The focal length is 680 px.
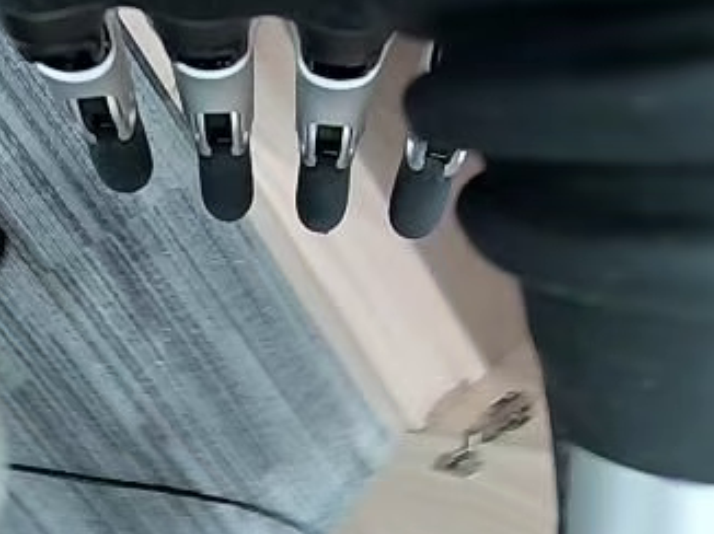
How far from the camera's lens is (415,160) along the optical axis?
0.521ft

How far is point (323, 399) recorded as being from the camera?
2.289 ft

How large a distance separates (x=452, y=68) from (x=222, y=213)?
134 millimetres

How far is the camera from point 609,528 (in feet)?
0.239

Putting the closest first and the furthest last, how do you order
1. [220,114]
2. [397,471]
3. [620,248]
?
[620,248], [220,114], [397,471]

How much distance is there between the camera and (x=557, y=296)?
66 mm

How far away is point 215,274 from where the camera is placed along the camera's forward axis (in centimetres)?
66.2

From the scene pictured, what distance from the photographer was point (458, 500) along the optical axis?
58.2 cm

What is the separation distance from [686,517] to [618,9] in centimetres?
4.6

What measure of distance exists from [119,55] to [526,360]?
59.6 centimetres

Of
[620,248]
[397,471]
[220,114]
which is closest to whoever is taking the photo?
[620,248]

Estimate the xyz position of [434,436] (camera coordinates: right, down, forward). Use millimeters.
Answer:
(77, 169, 677)

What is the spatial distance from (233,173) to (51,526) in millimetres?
506

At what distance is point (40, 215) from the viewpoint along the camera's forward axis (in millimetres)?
591

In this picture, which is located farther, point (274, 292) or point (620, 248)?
point (274, 292)

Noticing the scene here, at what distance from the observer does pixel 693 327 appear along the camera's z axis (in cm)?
5.9

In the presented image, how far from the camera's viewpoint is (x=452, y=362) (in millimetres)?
696

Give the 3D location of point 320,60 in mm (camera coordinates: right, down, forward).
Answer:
(-7, -38, 135)

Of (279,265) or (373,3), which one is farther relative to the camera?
(279,265)

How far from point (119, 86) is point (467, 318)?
0.588 metres

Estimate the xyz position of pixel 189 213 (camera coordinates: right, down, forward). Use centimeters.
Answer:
(-16.2, -5.2, 65.9)

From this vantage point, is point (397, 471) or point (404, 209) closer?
point (404, 209)
